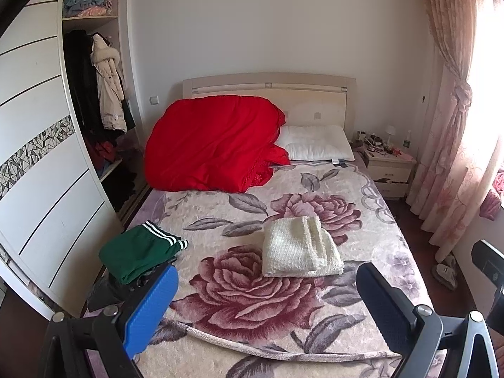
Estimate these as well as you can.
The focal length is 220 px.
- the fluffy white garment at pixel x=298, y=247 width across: 289 mm
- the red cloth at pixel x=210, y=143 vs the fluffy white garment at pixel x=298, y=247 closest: the fluffy white garment
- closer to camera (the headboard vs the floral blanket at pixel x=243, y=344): the floral blanket
